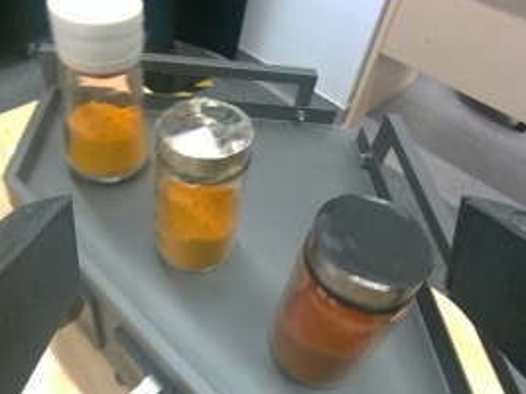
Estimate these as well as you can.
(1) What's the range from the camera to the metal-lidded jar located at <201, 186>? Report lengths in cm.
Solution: 25.0 cm
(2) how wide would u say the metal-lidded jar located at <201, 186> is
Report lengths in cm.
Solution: 5.3 cm
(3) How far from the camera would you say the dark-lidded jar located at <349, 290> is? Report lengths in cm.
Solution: 19.4 cm
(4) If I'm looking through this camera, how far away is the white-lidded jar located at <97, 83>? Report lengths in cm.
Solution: 28.8 cm
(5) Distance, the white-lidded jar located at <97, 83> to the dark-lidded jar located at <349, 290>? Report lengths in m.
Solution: 0.206 m
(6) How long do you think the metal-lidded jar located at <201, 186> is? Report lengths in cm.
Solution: 11.7 cm
